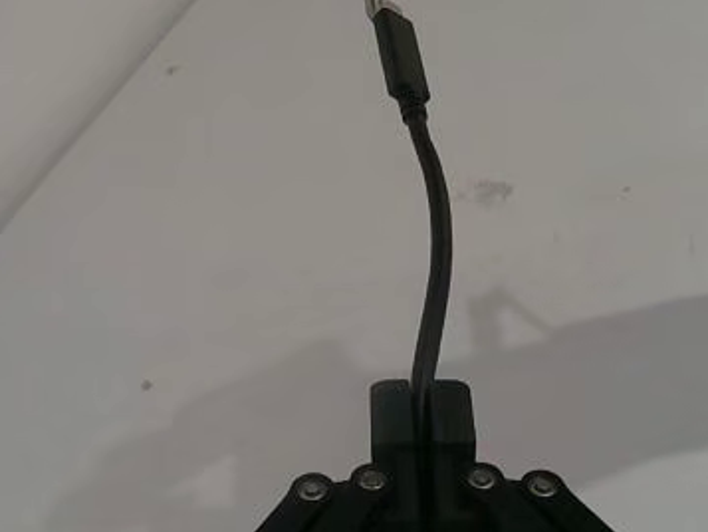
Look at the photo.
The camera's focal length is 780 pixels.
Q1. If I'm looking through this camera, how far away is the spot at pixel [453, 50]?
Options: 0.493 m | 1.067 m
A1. 0.493 m

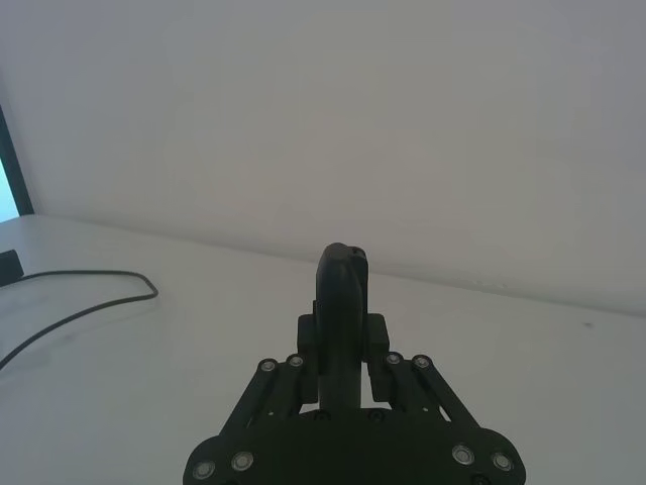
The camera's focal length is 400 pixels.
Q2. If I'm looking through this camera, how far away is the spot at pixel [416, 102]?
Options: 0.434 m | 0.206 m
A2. 0.434 m

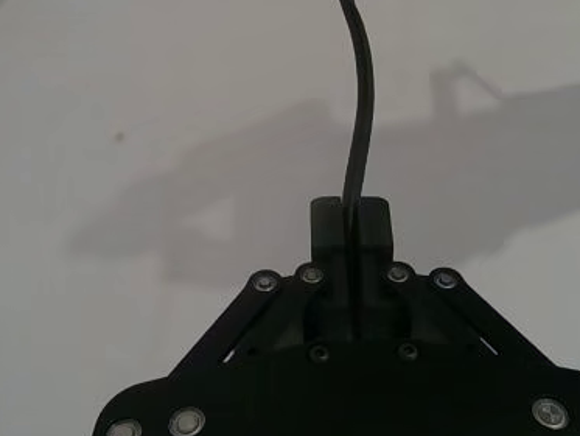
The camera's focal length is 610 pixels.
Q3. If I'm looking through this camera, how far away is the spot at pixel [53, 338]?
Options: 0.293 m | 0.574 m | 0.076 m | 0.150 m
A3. 0.293 m

